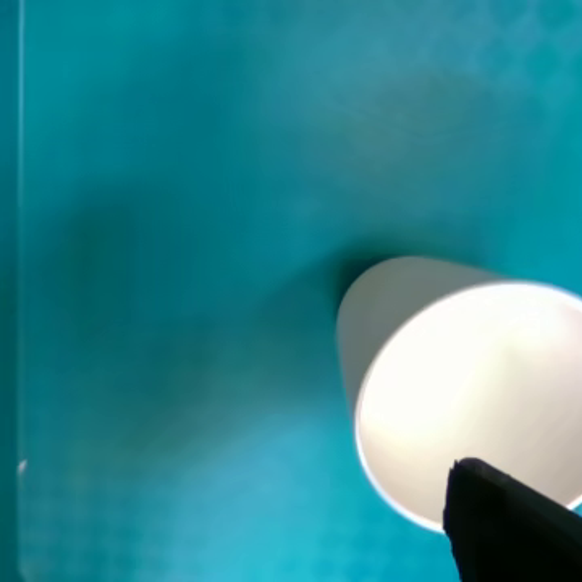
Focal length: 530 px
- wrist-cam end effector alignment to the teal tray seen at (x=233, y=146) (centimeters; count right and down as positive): 0.6, -3.3
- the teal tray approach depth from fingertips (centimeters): 14.2
